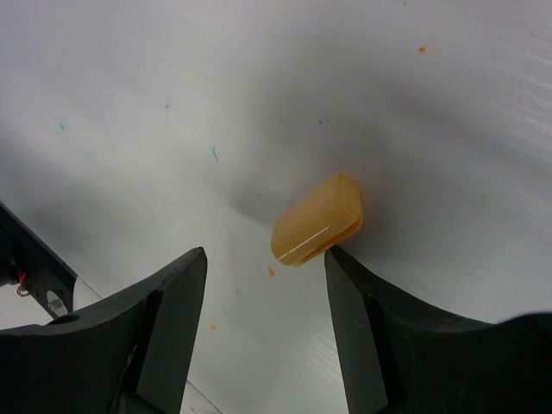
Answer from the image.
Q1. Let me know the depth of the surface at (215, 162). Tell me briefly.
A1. I'd say 16.8 cm.

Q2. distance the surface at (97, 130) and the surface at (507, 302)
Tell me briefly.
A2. Straight line: 22.6 cm.

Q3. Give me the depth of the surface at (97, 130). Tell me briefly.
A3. Somewhere near 20.7 cm.

